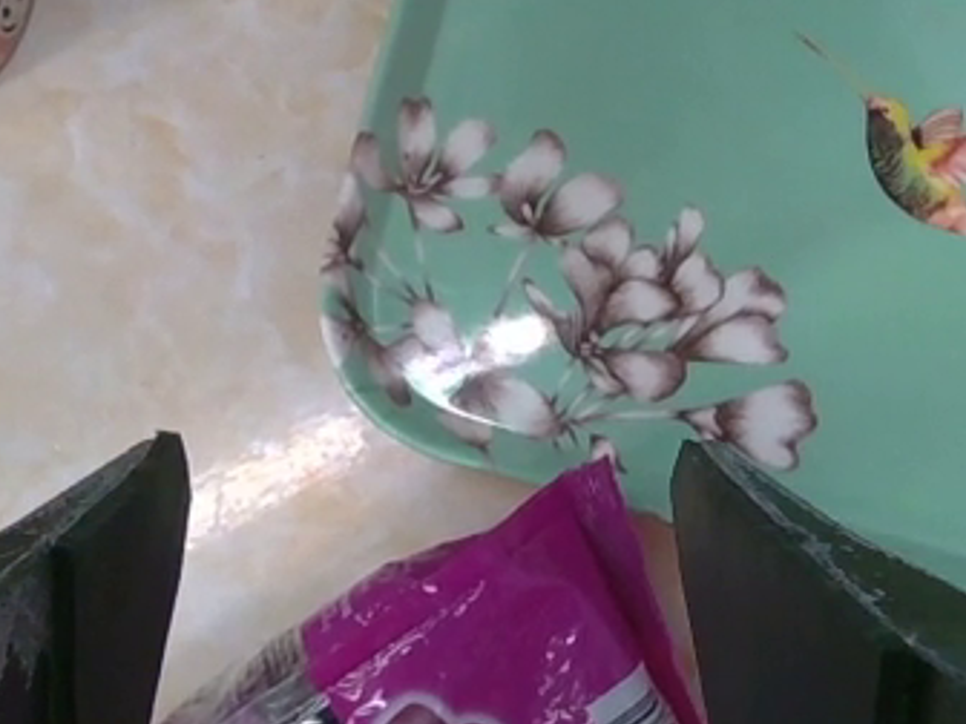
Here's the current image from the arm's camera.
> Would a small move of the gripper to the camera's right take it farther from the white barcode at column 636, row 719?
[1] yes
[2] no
2
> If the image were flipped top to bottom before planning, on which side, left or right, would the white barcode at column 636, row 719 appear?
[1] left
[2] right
2
